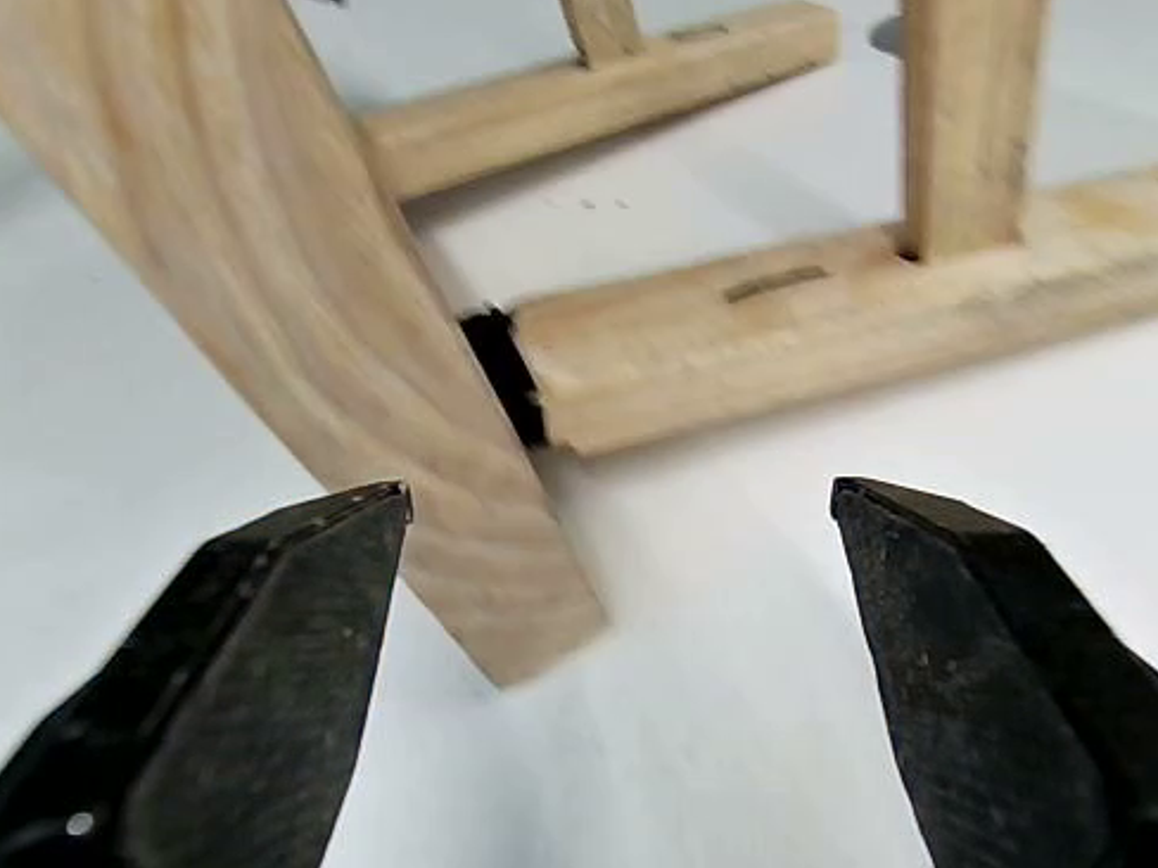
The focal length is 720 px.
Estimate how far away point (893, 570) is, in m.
0.083
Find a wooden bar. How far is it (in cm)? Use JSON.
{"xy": [117, 17], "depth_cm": 7.9}
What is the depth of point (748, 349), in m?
0.159
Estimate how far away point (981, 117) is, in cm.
14.8
